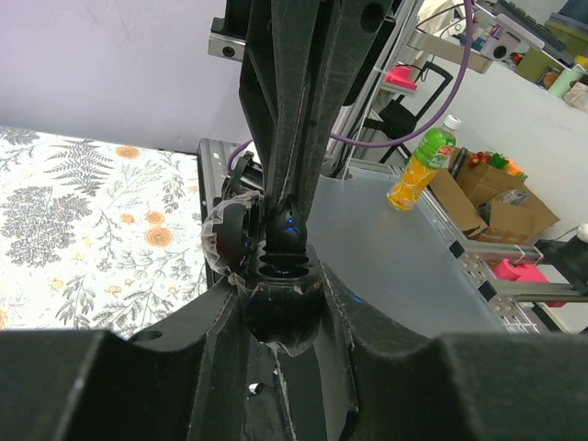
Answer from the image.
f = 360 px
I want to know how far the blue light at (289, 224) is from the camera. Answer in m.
0.133
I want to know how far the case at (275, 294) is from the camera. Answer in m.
0.102
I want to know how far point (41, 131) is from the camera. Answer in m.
0.648
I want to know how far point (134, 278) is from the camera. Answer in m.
0.455
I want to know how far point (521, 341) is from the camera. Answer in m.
0.034
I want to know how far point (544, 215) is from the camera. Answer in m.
1.931
